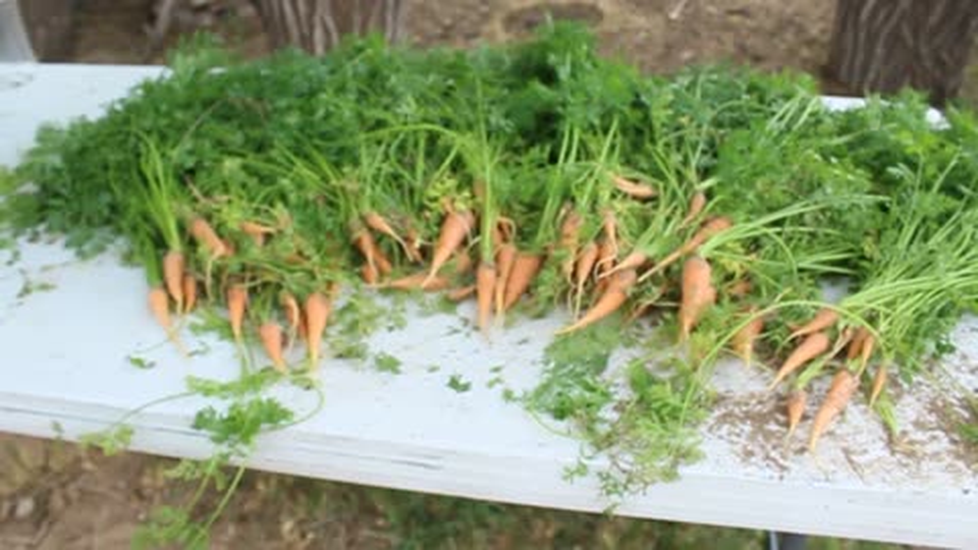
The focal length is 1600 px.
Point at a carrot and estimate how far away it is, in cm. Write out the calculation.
Pixel: (693, 294)
Edge pixels: (683, 341), (701, 259)
Size in the image = √((701 - 683)² + (341 - 259)²) = 84 px
Actual size ≈ 8.5 cm
Distance from the camera = focal length · actual size / size in the image = 1600 · 8.5 / 84 = 161.9 cm
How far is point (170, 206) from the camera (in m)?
1.742
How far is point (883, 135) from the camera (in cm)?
180.1
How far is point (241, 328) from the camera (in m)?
1.684
